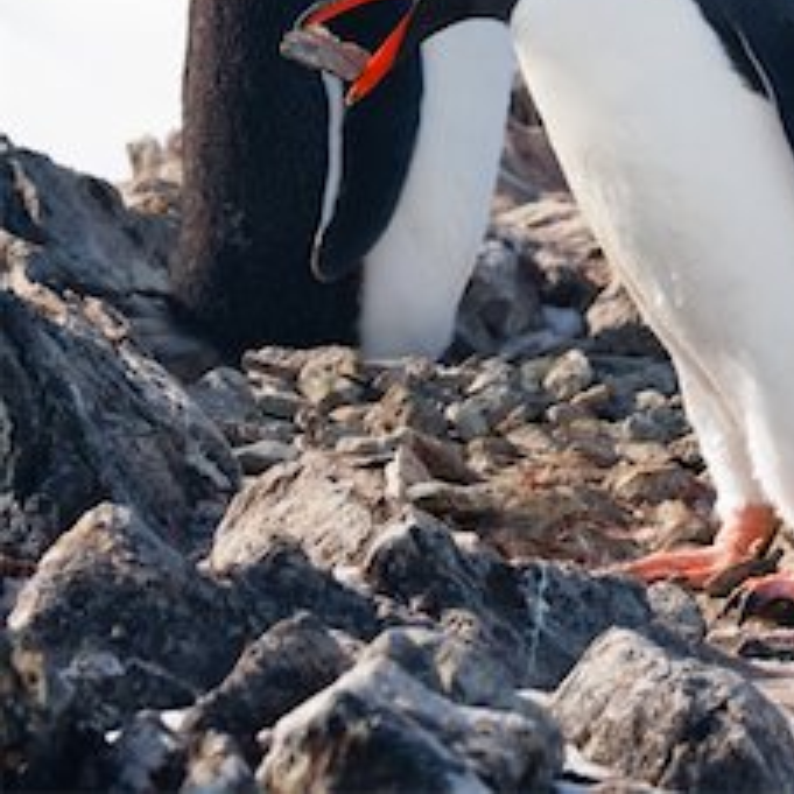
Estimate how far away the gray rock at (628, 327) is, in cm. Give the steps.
Edge pixels: (610, 286), (656, 356)
Actual span ≈ 19.7 cm
Apparent span = sqrt((656 - 610)^2 + (356 - 286)^2) = 84 px
Focal length ≈ 2940 px
Distance from the camera = focal length * actual span / apparent span = 2940 * 19.7 / 84 = 689.5 cm
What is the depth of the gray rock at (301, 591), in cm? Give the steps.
Edge pixels: (247, 559), (366, 640)
Actual span ≈ 18.2 cm
Apparent span = sqrt((366 - 247)^2 + (640 - 559)^2) = 144 px
Distance from the camera = focal length * actual span / apparent span = 2940 * 18.2 / 144 = 371.6 cm
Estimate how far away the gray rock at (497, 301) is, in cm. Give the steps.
Edge pixels: (510, 238), (463, 358)
Actual span ≈ 32.0 cm
Apparent span = sqrt((510 - 463)^2 + (358 - 238)^2) = 129 px
Distance from the camera = focal length * actual span / apparent span = 2940 * 32.0 / 129 = 729.3 cm
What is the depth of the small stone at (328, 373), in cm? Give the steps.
Edge pixels: (296, 378), (367, 378)
Actual span ≈ 15.1 cm
Apparent span = 367 - 296 = 71 px
Distance from the camera = focal length * actual span / apparent span = 2940 * 15.1 / 71 = 625.3 cm
